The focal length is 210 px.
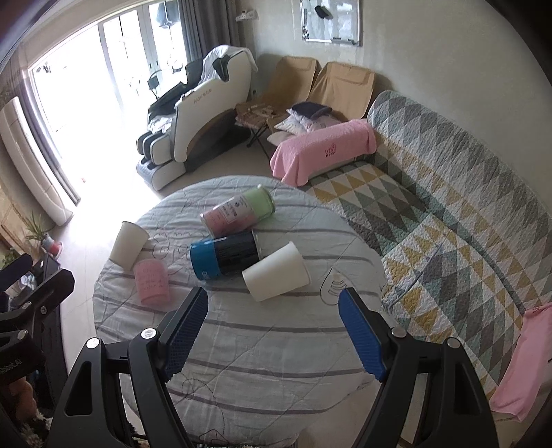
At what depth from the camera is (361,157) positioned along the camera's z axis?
111.9 cm

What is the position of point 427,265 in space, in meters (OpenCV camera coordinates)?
(0.626, 0.117, 0.681)

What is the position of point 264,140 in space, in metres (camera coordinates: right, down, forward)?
(-0.069, -0.883, 1.813)

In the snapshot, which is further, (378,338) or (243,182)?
(243,182)

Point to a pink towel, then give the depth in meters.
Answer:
(321, 148), 0.912 meters

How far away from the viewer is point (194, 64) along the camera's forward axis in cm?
155.2

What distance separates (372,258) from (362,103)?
118.8 centimetres

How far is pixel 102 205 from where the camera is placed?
5.455 ft

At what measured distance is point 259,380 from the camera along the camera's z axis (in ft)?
0.818

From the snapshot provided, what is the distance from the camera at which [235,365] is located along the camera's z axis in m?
0.264

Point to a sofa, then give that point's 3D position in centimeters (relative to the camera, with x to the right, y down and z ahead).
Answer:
(449, 207), at (88.7, -14.6, 78.5)

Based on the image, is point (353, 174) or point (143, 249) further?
point (353, 174)

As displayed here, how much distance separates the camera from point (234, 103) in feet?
5.492

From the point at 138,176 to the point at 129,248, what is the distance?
6.583 ft

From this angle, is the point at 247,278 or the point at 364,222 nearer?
the point at 247,278

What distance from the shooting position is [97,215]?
1.587m

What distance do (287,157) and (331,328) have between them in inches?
31.40

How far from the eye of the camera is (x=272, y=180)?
0.509m

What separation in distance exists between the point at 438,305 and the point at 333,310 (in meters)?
0.599
